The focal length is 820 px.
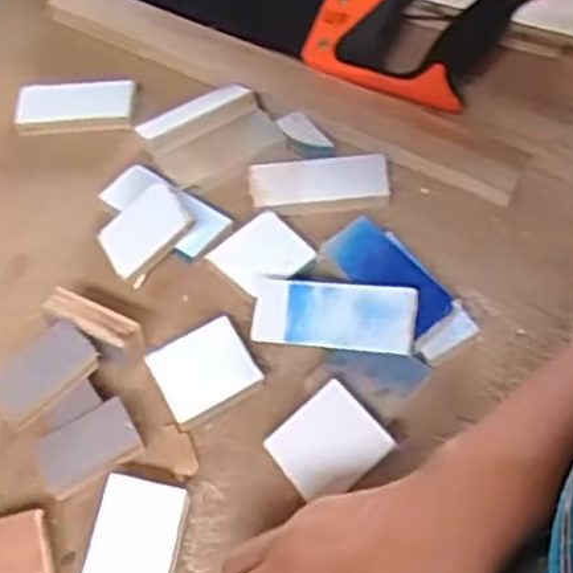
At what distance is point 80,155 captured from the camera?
1.946 feet

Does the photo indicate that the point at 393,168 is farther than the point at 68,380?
Yes

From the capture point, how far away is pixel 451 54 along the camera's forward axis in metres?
0.631

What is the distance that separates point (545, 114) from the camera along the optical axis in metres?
0.609

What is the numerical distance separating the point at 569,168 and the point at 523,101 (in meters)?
0.071

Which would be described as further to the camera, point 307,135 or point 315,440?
point 307,135

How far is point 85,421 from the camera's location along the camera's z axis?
0.463 metres

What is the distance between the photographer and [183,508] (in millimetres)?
440

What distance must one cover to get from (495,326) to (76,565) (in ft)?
0.913

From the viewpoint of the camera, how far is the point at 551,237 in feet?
1.798

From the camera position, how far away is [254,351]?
502mm

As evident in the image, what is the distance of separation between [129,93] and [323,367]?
0.263 m

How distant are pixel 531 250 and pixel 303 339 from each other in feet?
0.562

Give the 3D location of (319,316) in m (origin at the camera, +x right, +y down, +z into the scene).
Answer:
(0.019, 0.017, 0.483)

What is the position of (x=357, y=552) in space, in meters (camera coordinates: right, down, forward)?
(0.031, 0.114, 0.363)

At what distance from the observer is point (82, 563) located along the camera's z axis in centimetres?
43.9

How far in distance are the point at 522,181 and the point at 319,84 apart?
16.2cm

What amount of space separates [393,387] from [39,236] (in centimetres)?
26.0

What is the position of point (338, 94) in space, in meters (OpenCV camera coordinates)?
(0.038, -0.142, 0.598)

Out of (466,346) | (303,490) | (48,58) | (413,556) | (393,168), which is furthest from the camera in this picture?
(48,58)

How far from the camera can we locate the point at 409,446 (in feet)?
1.539

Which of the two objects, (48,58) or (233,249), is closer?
(233,249)

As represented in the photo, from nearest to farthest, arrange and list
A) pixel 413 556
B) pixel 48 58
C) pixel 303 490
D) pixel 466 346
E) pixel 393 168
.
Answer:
pixel 413 556 → pixel 303 490 → pixel 466 346 → pixel 393 168 → pixel 48 58
